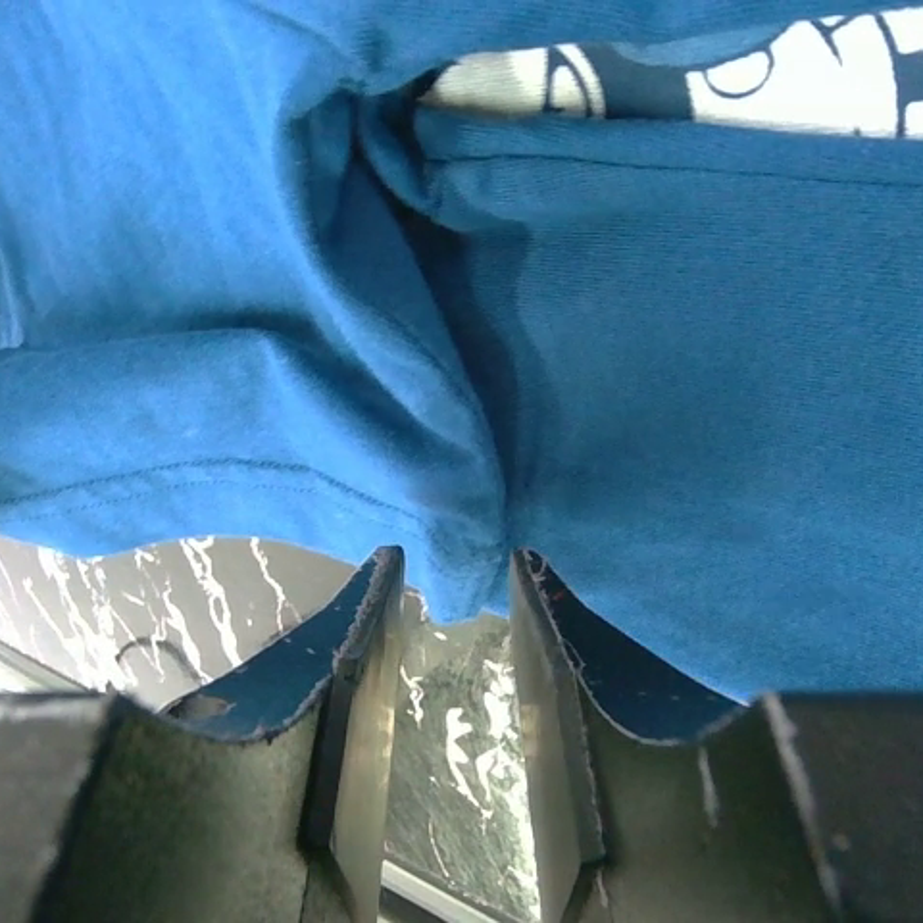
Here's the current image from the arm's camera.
Question: Where is the blue cloth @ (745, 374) left-right relative to the gripper fingers, and how far? A rough figure will do.
Answer: Right 5 centimeters.

Question: Estimate how far from the lens the blue cloth is. A rough figure will do.
Answer: 12 centimeters.

